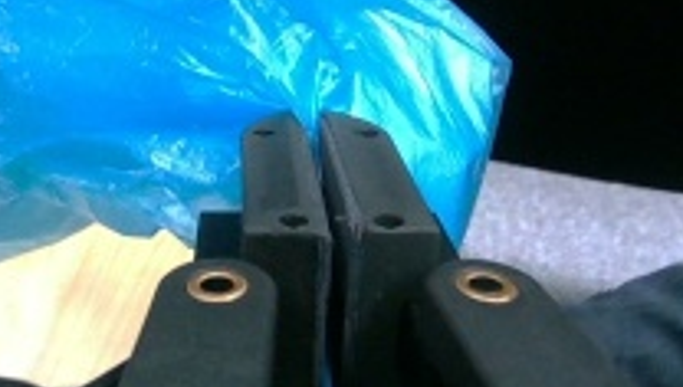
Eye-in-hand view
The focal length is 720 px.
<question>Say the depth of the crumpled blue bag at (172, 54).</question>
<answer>around 131 millimeters</answer>
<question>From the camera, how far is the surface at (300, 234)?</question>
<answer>around 81 millimeters</answer>
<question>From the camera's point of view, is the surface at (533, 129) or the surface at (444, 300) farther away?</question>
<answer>the surface at (533, 129)</answer>
